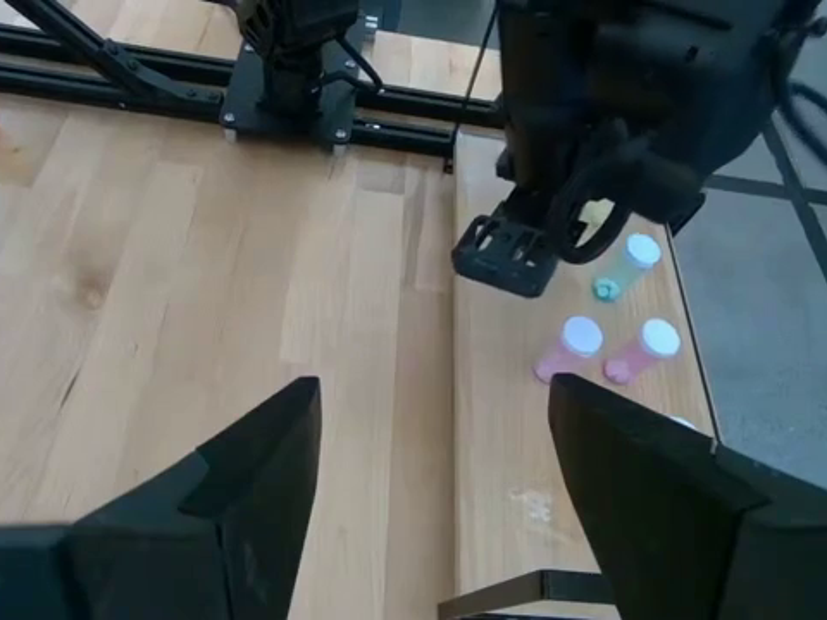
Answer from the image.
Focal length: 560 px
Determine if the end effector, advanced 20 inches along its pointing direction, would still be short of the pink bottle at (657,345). No
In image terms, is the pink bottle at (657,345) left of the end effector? No
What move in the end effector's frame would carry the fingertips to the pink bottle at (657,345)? 6.6 inches right, then 3.9 inches down, then 9.5 inches forward
